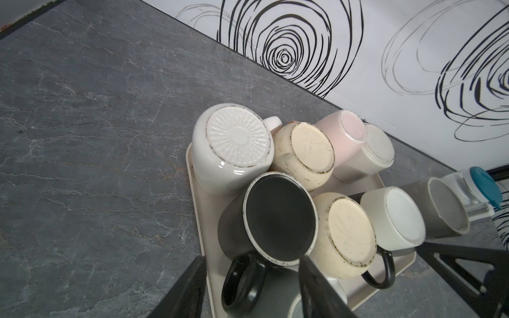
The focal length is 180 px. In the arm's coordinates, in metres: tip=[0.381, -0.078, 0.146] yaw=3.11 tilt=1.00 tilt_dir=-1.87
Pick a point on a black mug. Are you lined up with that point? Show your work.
Black mug: pixel (277, 217)
Going straight down, the gripper lands at: (206, 263)
Gap right in the image ≈ 0.045 m
Gap up in the image ≈ 0.034 m
Image right, in the arm's axes = (cos(yaw), sin(yaw)) = (cos(3.11), sin(3.11)) = (-1.000, 0.032)
Image up, in the arm's axes = (-sin(yaw), cos(yaw)) = (-0.032, -1.000)
Move = gap right · image right + gap up · image up = 0.045 · (-1.000, 0.032) + 0.034 · (-0.032, -1.000) = (-0.046, -0.033) m
Target = tip + move = (0.381, -0.078) + (-0.046, -0.033) = (0.335, -0.111) m
Distance to move = √((-0.046)² + (-0.033)²) = 0.057 m
Lined up (within 0.02 m)? 0.057 ≥ 0.02, so no
